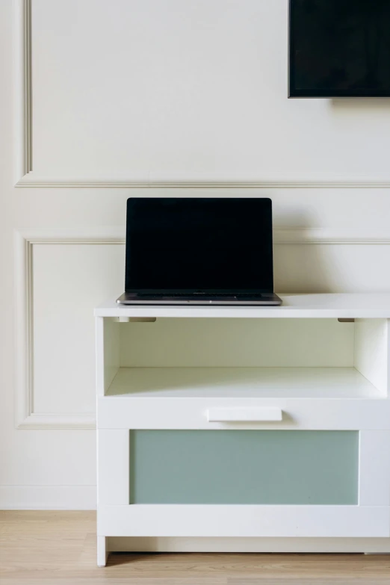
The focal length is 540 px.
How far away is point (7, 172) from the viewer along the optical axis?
1569mm

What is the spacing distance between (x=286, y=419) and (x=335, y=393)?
141 millimetres

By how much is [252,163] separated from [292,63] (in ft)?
0.95

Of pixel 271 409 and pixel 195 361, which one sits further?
pixel 195 361

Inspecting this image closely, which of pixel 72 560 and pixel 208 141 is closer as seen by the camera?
pixel 72 560

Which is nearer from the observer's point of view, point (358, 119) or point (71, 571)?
point (71, 571)

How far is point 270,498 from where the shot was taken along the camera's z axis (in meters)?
1.26

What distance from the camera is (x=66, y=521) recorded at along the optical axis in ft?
4.97

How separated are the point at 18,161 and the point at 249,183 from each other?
0.67 meters

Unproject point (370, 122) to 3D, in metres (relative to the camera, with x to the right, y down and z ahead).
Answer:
(0.51, -0.50, 1.56)

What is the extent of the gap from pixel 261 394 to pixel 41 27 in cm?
120

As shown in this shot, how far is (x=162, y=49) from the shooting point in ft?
5.03

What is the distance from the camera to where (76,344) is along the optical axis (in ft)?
5.20

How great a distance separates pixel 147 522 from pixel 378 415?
0.59 m

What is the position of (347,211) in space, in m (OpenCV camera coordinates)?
(0.45, -0.24, 1.57)

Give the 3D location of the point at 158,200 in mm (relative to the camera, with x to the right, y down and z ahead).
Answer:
(-101, -251, 1460)

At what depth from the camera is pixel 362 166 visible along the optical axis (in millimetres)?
1560

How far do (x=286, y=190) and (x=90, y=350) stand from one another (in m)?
0.74

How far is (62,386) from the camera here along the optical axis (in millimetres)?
1592

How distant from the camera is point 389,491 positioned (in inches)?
49.0

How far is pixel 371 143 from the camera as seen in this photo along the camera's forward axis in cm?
156
